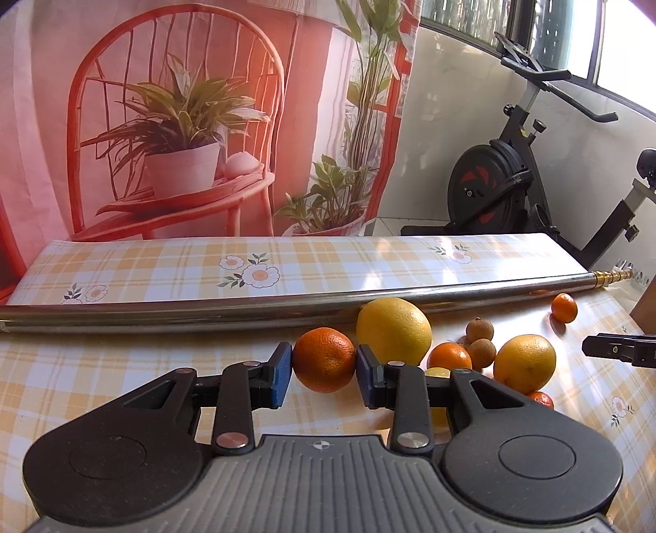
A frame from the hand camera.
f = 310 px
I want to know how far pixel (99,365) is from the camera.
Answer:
Approximately 8 inches.
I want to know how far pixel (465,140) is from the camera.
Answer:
Approximately 52 inches.
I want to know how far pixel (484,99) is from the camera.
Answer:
Approximately 46 inches.
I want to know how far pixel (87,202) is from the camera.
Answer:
Approximately 14 inches.
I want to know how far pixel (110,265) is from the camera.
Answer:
Approximately 12 inches.
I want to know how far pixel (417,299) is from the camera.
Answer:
Approximately 11 inches.
